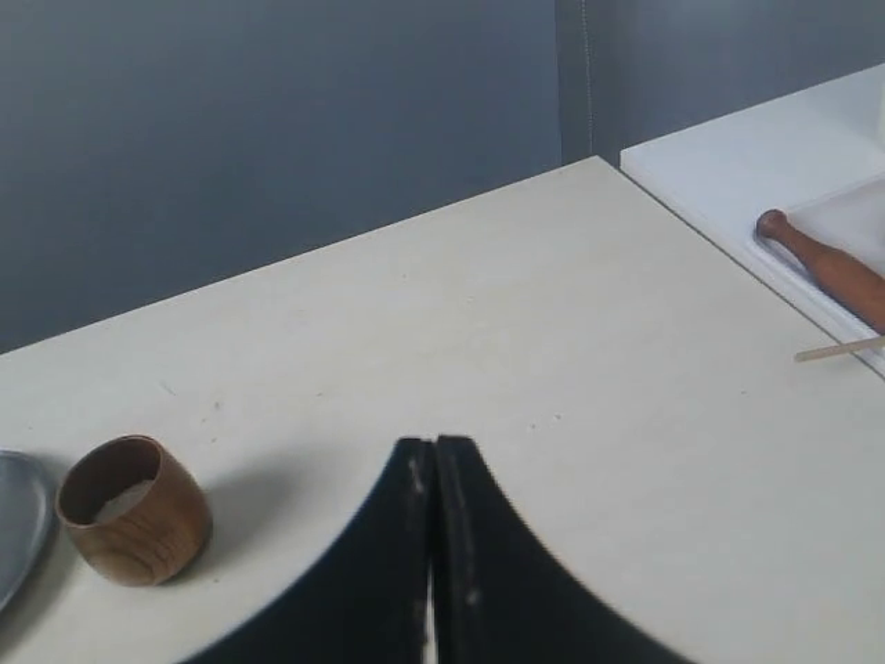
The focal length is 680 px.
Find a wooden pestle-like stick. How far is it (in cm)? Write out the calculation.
Pixel: (840, 275)
Edge pixels: (815, 283), (841, 250)
Size in the image = √((841 − 815)² + (283 − 250)²) = 42 px
Real size ≈ 3.0 cm
Depth = focal length × real size ÷ size in the image = 680 × 3.0 ÷ 42 = 48.6 cm
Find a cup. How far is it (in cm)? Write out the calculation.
Pixel: (108, 487)
Edge pixels: (87, 454), (180, 571)
Size in the image = √((180 − 87)² + (571 − 454)²) = 149 px
Real size ≈ 9.3 cm
Depth = focal length × real size ÷ size in the image = 680 × 9.3 ÷ 149 = 42.4 cm
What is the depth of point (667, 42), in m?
1.031
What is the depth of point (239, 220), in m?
0.922
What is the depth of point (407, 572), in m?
0.076
